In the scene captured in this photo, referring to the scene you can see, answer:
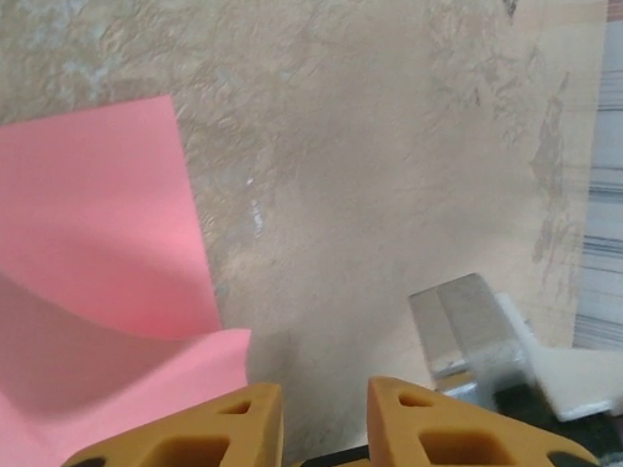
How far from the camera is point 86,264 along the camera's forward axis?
0.376ft

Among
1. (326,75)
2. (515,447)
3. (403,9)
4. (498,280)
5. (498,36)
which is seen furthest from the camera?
(498,280)

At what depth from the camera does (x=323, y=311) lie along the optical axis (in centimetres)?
19.0

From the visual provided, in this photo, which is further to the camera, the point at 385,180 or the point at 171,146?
the point at 385,180

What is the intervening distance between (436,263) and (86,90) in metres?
0.204

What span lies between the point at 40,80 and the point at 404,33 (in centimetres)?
15.5

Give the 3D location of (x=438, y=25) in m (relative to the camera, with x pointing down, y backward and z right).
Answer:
(-0.101, -0.230, 0.062)

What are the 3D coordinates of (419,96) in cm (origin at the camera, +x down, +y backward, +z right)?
(-6.5, -22.5, 5.1)

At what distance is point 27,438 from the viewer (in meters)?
0.110

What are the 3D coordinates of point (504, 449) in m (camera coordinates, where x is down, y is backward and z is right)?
(0.029, -0.065, 0.026)

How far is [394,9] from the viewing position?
0.653ft

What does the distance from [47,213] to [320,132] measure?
0.097 metres

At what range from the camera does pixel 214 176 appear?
140 mm

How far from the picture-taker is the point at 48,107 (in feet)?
0.337

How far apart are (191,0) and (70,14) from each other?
0.033 metres

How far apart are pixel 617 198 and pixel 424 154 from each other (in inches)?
19.54

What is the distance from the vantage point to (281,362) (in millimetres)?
175

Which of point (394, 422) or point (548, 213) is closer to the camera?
point (394, 422)

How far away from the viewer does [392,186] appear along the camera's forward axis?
0.218 m

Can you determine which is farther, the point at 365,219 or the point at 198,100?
the point at 365,219

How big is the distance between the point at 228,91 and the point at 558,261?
467 mm

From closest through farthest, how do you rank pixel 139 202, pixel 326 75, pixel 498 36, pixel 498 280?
pixel 139 202
pixel 326 75
pixel 498 36
pixel 498 280

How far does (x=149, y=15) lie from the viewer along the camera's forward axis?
0.117m
